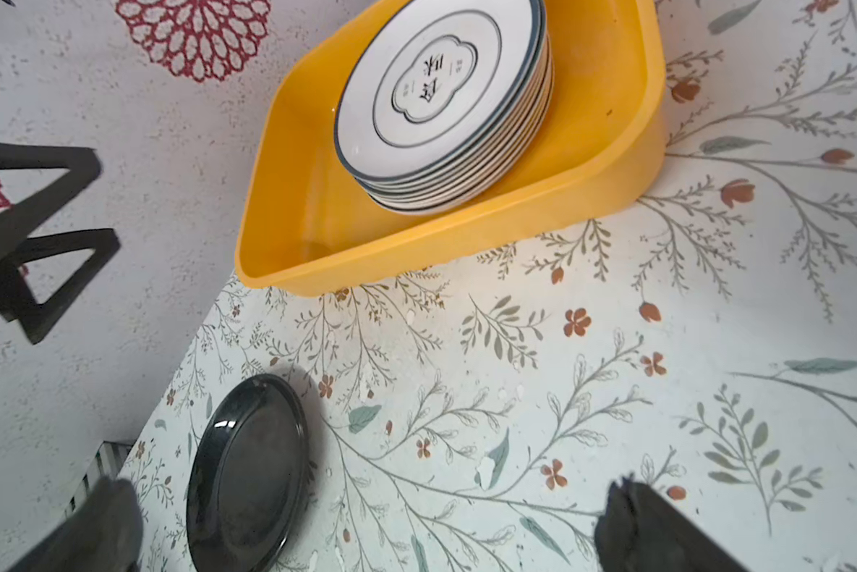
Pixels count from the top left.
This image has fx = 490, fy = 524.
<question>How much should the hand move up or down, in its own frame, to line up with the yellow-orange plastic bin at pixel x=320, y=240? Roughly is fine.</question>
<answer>Down 13 centimeters.</answer>
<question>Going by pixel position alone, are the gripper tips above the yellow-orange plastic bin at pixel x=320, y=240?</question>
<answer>No.</answer>
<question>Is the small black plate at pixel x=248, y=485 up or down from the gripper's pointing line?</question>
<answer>Down.</answer>
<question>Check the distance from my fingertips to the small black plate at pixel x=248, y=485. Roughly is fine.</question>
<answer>35 centimeters.</answer>
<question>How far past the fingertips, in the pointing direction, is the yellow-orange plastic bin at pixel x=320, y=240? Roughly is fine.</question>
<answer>36 centimeters.</answer>
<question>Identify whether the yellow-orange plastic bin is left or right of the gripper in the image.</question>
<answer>Left.</answer>
